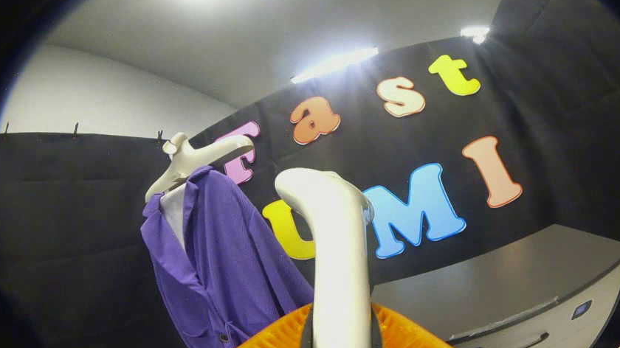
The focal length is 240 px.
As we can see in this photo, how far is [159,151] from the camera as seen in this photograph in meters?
1.29

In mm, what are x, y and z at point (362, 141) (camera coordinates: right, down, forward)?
(203, -153, 939)

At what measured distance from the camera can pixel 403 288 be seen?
461 millimetres

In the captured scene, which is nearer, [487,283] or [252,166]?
[487,283]

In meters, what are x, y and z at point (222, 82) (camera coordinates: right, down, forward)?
(-1.113, -1.322, 2.704)

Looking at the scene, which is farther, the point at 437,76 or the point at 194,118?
the point at 194,118

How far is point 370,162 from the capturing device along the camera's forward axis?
0.90m

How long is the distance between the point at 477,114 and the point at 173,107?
2475 millimetres

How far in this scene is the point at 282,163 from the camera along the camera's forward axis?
1.06 m

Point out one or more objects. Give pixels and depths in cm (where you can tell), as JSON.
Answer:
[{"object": "white steamer handle", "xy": [339, 279], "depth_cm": 11.0}, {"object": "white hanger", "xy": [191, 161]}]

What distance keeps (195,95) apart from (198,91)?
149 mm

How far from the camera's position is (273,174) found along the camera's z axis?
1058mm

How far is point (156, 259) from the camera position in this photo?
39.8 centimetres

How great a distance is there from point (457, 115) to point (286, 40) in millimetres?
2260

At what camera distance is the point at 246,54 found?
234.3 centimetres

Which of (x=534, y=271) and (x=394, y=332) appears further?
(x=534, y=271)

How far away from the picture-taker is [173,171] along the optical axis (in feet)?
1.70

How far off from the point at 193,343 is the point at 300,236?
25.04 inches
